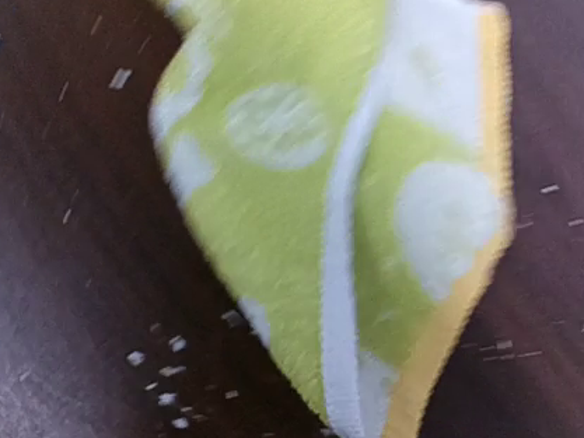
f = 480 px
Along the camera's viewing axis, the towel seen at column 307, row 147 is 14.7cm out.
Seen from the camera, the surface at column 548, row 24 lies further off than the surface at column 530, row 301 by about 4.8cm.
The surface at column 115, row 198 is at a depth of 14.7cm.
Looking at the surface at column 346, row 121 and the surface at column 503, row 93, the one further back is the surface at column 503, row 93.
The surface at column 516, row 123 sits 20.2cm from the camera.
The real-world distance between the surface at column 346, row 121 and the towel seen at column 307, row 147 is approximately 1.7cm.
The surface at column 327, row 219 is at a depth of 14.4cm.
